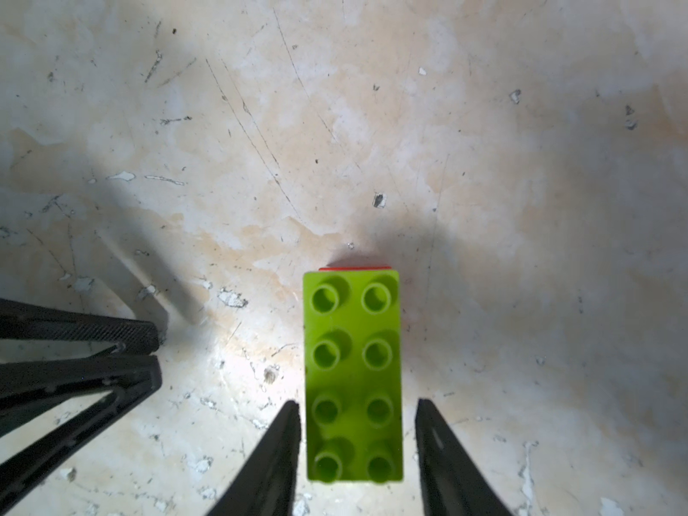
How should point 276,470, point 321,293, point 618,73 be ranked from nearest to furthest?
point 276,470 < point 321,293 < point 618,73

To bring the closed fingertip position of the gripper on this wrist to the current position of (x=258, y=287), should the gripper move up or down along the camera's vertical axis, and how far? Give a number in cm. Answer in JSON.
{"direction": "up", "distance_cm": 3.5}

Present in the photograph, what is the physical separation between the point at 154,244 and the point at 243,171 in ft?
0.187

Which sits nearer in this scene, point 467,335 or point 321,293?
point 321,293

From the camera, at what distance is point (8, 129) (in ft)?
0.495

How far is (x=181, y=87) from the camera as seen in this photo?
145mm

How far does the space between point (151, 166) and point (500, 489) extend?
225 millimetres

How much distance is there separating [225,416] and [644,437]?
19.9 centimetres

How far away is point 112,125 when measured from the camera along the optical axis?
0.483 feet

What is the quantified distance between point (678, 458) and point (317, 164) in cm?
21.2

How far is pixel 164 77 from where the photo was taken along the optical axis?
0.145 meters

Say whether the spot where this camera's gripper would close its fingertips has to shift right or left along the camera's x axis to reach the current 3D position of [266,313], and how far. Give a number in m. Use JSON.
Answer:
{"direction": "left", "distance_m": 0.040}

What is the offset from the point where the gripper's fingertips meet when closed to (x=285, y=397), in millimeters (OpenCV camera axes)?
(-31, 15, 47)

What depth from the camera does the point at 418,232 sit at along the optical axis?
13.8 centimetres

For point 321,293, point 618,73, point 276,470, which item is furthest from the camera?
point 618,73

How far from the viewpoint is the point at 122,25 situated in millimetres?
146

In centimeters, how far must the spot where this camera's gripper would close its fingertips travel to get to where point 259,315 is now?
6.8

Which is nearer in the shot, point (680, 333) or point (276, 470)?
point (276, 470)

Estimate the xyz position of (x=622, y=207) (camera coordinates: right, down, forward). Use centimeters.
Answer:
(13.1, -2.2, 13.2)

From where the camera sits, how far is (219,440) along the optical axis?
0.480 ft

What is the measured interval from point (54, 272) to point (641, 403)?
292 mm

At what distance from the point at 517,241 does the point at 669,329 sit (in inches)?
3.12

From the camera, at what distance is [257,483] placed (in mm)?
63

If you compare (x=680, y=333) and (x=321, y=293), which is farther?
(x=680, y=333)

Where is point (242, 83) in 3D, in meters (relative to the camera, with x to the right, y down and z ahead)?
(-0.050, -0.081, 0.143)

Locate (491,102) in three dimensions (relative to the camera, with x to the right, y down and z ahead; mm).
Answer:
(71, -69, 135)

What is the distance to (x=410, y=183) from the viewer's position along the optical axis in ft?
0.453
